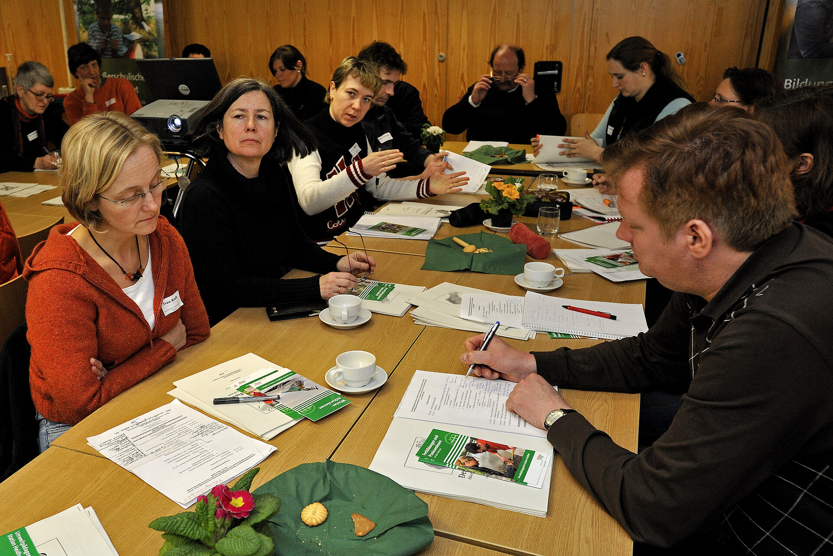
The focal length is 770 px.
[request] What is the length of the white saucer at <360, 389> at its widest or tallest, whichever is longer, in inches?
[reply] Approximately 5 inches
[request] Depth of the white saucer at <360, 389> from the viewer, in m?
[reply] Approximately 1.63 metres
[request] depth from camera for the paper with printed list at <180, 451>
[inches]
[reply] Approximately 57 inches
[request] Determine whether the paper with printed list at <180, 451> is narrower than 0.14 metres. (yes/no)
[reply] No
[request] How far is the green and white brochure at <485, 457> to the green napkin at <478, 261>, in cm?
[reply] Approximately 104 centimetres
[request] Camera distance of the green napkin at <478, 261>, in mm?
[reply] Approximately 2394 millimetres
